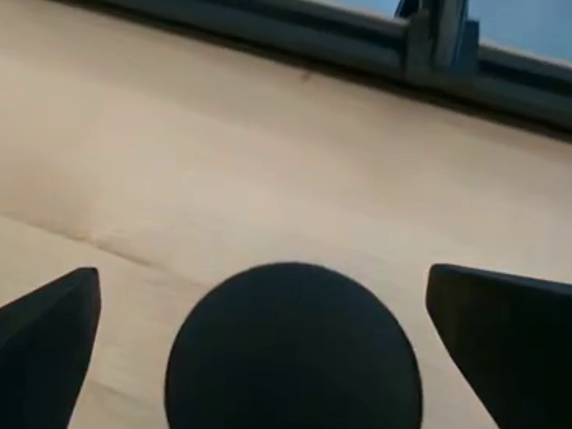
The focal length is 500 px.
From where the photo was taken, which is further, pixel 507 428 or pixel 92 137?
pixel 92 137

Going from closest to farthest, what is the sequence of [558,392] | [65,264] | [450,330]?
[558,392] < [450,330] < [65,264]

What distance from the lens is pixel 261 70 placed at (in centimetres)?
21.4

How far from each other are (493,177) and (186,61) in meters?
0.134

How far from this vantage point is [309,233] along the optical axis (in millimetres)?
200

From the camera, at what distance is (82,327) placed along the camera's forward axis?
0.094 metres

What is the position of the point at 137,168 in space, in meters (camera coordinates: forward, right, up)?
(0.202, -0.062, 0.019)

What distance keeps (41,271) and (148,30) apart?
0.373 ft

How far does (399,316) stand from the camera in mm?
194

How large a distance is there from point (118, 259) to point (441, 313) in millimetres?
129

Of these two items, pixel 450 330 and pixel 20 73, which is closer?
pixel 450 330

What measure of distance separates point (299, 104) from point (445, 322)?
128mm

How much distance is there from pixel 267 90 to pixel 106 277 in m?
0.102

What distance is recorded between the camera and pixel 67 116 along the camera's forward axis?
20.5 centimetres

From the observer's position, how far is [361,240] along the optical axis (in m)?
0.200

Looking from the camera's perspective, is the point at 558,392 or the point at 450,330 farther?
the point at 450,330

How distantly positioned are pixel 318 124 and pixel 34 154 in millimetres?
120

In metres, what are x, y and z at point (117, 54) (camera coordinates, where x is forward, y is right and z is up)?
(0.213, -0.074, 0.070)

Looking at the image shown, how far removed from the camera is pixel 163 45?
215 millimetres

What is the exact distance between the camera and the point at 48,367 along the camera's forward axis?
8.0cm

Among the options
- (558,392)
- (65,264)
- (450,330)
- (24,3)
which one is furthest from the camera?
(24,3)

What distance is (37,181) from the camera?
0.198 meters

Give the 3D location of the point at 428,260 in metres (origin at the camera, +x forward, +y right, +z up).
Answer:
(0.200, 0.053, -0.017)
